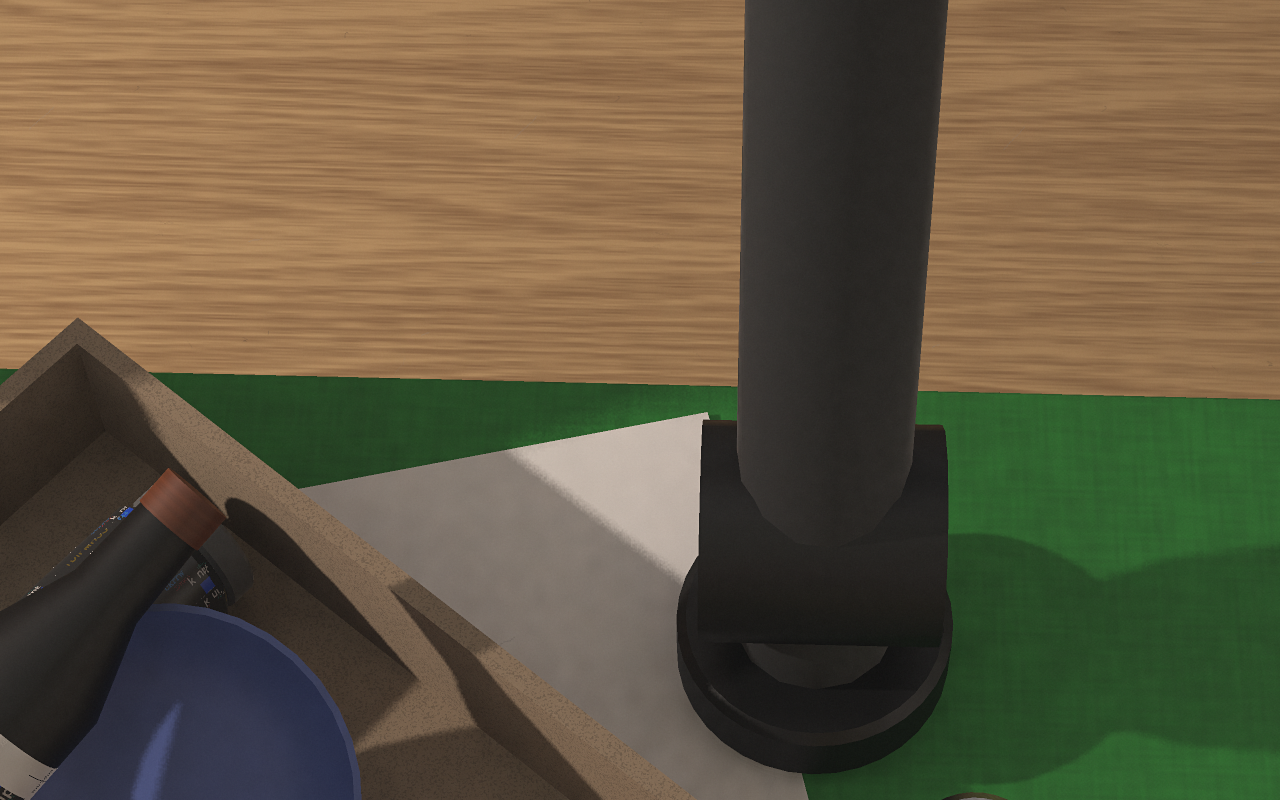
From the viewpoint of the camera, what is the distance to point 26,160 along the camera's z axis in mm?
2200

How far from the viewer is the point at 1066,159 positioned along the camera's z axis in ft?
7.162

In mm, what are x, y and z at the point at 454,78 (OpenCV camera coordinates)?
(-138, -240, 2233)

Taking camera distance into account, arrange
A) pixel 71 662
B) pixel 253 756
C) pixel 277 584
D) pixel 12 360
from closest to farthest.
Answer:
pixel 71 662
pixel 253 756
pixel 277 584
pixel 12 360

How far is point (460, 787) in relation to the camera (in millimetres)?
1251

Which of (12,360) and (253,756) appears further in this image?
(12,360)

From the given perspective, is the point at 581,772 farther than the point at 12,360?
No

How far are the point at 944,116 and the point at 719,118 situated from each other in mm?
166

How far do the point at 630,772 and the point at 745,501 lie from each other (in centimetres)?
11.8

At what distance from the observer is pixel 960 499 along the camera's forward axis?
1.326 metres

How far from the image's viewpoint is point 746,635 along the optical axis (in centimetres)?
117.9

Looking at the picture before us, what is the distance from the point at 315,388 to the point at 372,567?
0.530 ft

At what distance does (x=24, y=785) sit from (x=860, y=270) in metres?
0.381

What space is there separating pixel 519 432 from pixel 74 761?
255 mm

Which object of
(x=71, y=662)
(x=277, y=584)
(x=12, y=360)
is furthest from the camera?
(x=12, y=360)

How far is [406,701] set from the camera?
4.174ft

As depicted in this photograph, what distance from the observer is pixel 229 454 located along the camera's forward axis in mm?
1255

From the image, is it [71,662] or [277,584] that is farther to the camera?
[277,584]

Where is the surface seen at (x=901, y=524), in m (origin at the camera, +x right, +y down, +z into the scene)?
(0.101, 0.048, 1.150)

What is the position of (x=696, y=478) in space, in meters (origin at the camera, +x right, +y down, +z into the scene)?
(0.025, 0.035, 1.331)

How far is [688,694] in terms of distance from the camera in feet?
4.153

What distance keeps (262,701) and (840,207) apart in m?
0.344

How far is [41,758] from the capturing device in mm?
1146
